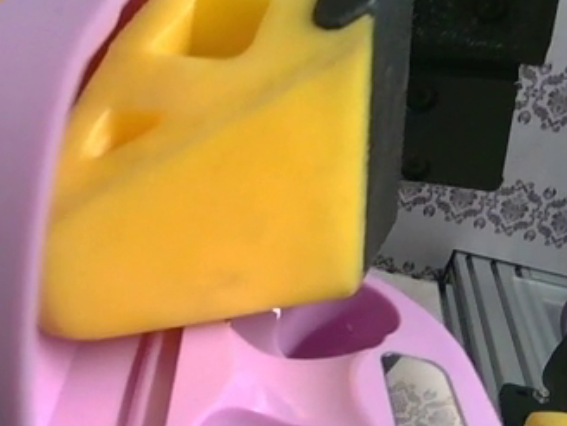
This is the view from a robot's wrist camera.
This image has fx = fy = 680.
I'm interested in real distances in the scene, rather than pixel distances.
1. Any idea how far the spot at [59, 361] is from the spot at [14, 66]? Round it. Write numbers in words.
three centimetres
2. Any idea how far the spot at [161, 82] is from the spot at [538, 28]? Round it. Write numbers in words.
eight centimetres
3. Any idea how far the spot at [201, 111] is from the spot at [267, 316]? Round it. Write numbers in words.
three centimetres
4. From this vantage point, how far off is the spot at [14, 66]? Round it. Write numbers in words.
five centimetres
